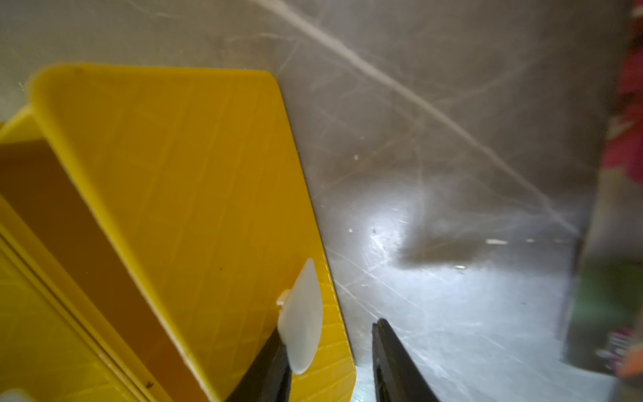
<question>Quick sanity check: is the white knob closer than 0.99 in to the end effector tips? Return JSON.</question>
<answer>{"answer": true}</answer>
